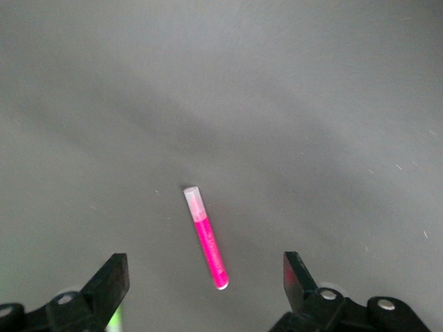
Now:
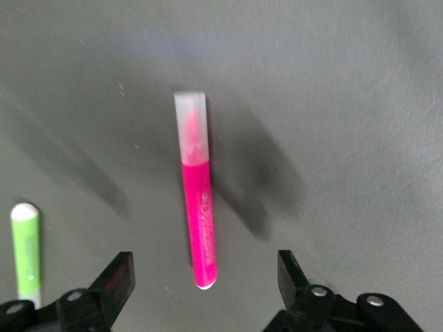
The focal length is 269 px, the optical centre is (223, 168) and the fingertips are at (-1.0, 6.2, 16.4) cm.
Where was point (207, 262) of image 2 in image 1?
[219, 272]
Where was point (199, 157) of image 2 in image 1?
[202, 216]
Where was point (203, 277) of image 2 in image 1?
[220, 281]
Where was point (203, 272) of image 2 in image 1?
[220, 278]
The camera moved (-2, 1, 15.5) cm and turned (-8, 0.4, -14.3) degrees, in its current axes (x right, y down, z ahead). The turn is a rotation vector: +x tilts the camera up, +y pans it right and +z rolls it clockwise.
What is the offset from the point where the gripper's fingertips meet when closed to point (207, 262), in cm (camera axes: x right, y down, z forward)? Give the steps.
Match in image 1: (219, 272)
Lens distortion: small
Without the rotation = (219, 272) rotated by (8, -0.4, 14.3) degrees = (197, 227)
Disparity in y = 227 − 262 = -35 px
Pixels from centre = 227 − 168 = 59 px
Depth = (focal length × move down − pixels from centre × move ahead) / disparity = (269 × 1 − 59 × 15.5) / (-35) = (269 − 914.5) / (-35) = -645.5 / (-35) = 18.4 cm
Right of the camera = (x − centre x) × depth / focal length = (207 − 223) × 18.4 / 269 = -1.1 cm
Down from the camera = (y − centre y) × depth / focal length = (262 − 168) × 18.4 / 269 = 6.4 cm
From the fingertips = (right, down, depth) − fingertips = (-1.1, 6.4, 18.4) − (-1.0, 6.2, 16.4) = (-0.1, 0.2, 2.0) cm
Between the fingers? no
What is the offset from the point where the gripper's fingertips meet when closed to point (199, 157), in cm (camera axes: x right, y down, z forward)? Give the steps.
Match in image 1: (202, 216)
Lens distortion: small, but the point shifts too little to triangulate reliably
Estimated depth ≈ 14.6 cm
Right of the camera = (x − centre x) × depth / focal length = (199 − 223) × 14.6 / 269 = -1.3 cm
Down from the camera = (y − centre y) × depth / focal length = (157 − 168) × 14.6 / 269 = -0.6 cm
From the fingertips = (right, down, depth) − fingertips = (-1.3, -0.6, 14.6) − (-1.0, 6.2, 16.4) = (-0.3, -6.8, -1.8) cm
Between the fingers? no
